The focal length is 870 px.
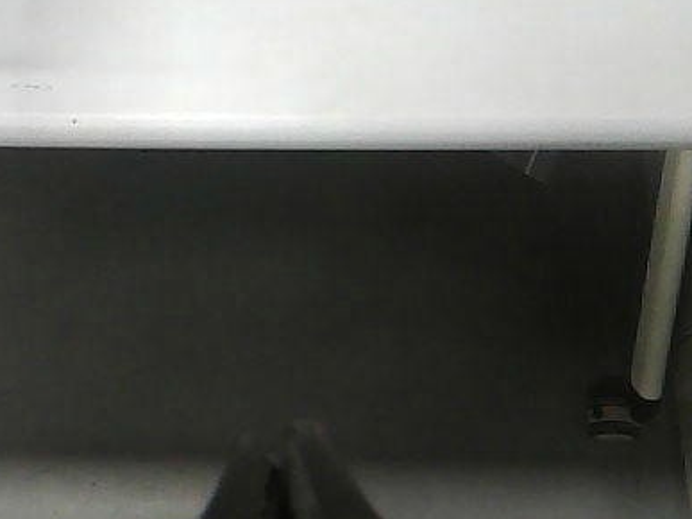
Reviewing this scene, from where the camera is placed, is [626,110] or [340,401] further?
[340,401]

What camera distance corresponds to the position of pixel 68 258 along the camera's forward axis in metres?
1.100

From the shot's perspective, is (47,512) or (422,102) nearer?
(422,102)

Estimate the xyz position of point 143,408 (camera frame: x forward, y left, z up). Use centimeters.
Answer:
(103.4, 24.2, -17.9)

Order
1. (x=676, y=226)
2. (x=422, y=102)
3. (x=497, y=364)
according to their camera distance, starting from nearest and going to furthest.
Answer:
(x=422, y=102), (x=676, y=226), (x=497, y=364)

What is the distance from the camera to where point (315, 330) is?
108.3 cm

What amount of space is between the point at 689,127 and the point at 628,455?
2.264ft

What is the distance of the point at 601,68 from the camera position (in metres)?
0.451

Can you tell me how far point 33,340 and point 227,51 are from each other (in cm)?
71.9

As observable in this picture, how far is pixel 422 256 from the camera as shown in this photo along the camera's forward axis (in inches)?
44.42

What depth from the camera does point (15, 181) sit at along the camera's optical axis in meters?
1.136

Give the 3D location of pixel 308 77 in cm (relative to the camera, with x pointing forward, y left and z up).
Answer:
(44.6, 1.9, 9.2)

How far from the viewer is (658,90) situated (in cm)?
44.8

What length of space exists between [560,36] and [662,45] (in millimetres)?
50

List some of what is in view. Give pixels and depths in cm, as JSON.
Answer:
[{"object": "white worktop", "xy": [421, 11], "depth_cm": 46.3}]

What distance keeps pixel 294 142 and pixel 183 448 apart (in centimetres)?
67.1

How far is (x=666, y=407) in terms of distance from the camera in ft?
3.503

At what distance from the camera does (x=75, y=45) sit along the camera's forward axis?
44.8 centimetres
